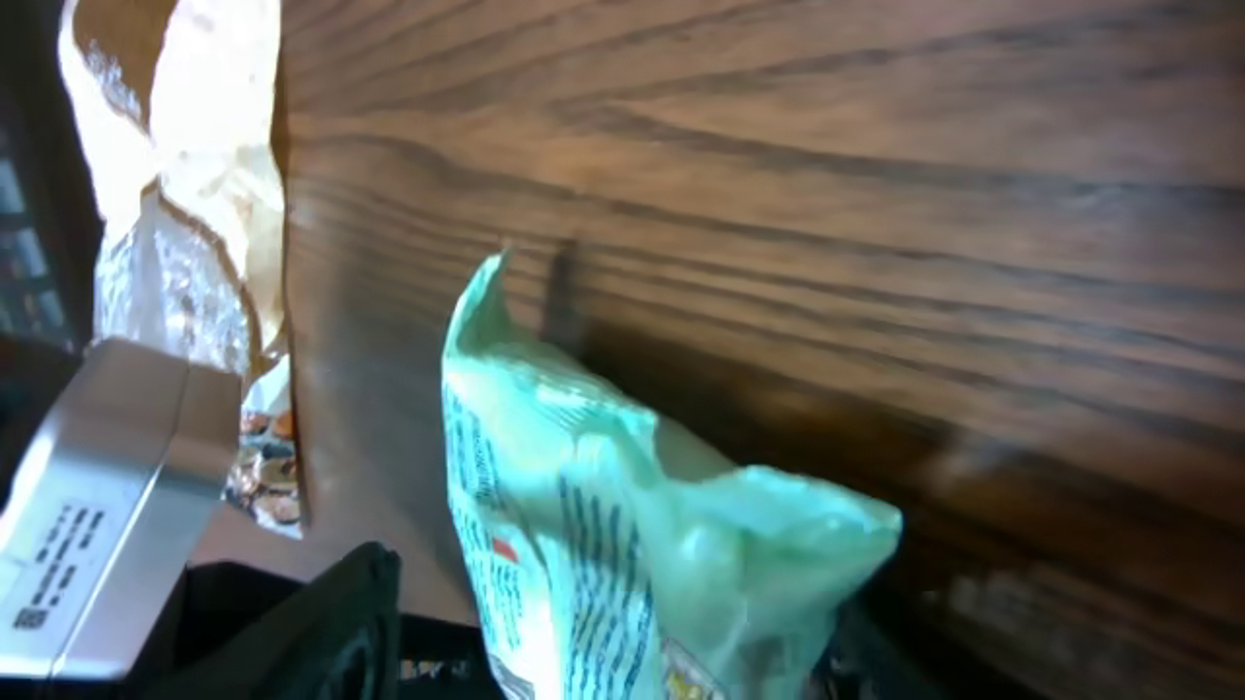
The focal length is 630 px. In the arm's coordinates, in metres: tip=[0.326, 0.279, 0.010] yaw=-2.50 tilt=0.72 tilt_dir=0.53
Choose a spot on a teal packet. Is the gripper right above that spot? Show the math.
Teal packet: at (668, 564)
Going straight down, the gripper lands at: (616, 578)
Error right in the picture ≈ 0.015 m
Error up in the picture ≈ 0.015 m
Picture right, in the arm's axes = (cos(yaw), sin(yaw)) = (cos(-2.50), sin(-2.50)) = (-0.801, -0.598)
Picture up, in the arm's axes = (-sin(yaw), cos(yaw)) = (0.598, -0.801)
Move = error right * picture right + error up * picture up = 0.015 * (-0.801, -0.598) + 0.015 * (0.598, -0.801) = (-0.003, -0.021) m
Target = tip + move = (0.326, 0.279) + (-0.003, -0.021) = (0.323, 0.258) m
Length of the move = sqrt((-0.003)^2 + (-0.021)^2) = 0.021 m
Lined up (within 0.02 m)? 0.021 >= 0.02, so no
